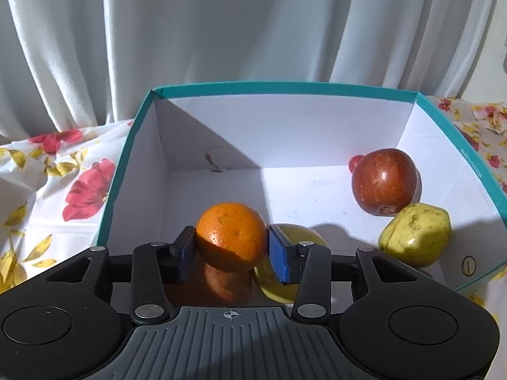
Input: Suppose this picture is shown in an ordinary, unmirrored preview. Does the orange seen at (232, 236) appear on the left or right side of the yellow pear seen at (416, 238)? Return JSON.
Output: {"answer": "left"}
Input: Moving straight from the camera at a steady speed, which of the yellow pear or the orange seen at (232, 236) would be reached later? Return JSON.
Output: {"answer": "the yellow pear"}
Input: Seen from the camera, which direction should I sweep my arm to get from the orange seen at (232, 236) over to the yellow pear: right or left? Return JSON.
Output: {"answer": "right"}
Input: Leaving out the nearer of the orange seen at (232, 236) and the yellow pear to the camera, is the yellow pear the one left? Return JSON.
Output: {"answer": "yes"}
